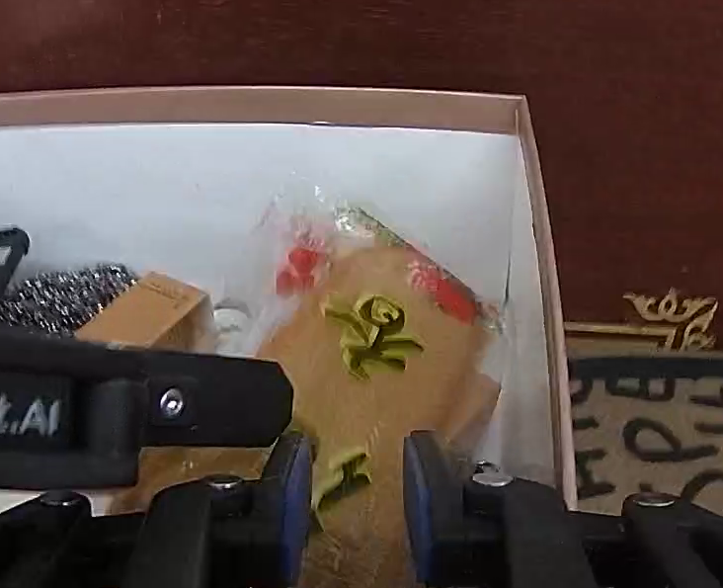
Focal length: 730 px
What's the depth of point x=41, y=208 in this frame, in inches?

12.8 inches

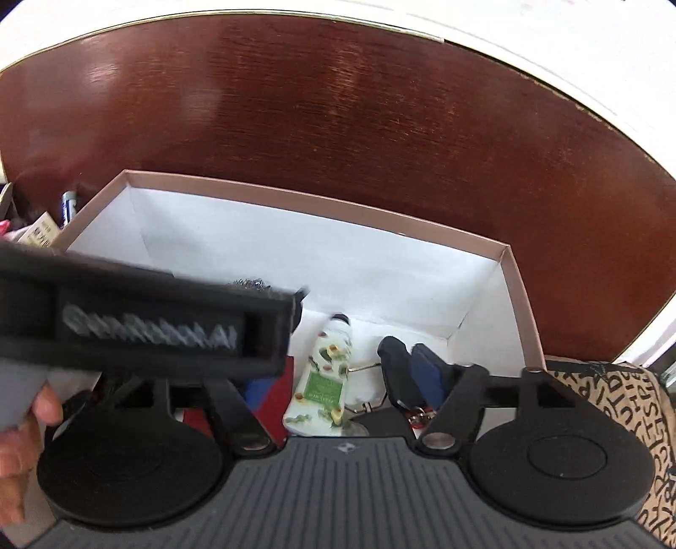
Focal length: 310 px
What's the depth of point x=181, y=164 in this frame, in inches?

8.0 inches

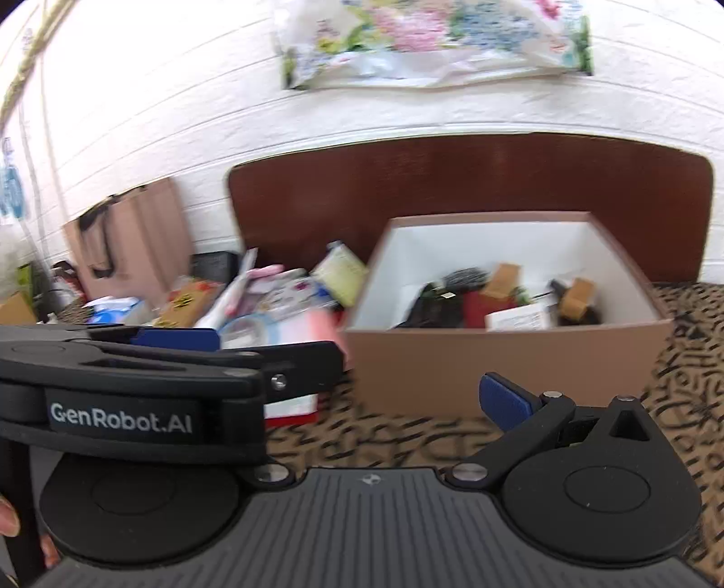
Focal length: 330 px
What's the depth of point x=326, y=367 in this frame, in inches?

6.1 inches

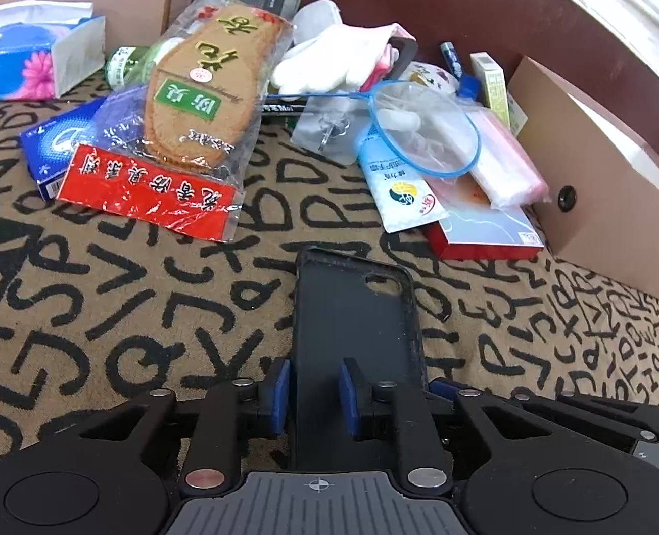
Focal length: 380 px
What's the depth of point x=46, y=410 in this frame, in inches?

4.5 inches

